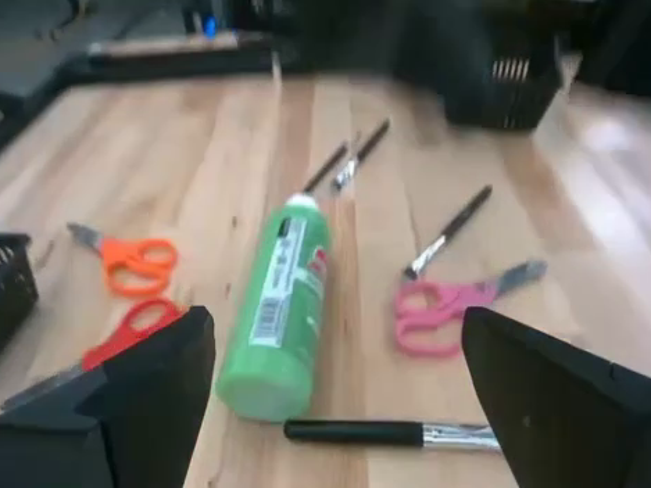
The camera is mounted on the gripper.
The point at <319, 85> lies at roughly 574 mm from the camera.
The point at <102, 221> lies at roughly 389 mm from the camera.
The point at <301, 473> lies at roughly 224 mm from the camera.
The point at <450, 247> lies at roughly 341 mm from the camera.
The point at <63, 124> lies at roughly 539 mm from the camera.
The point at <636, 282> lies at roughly 306 mm from the camera.
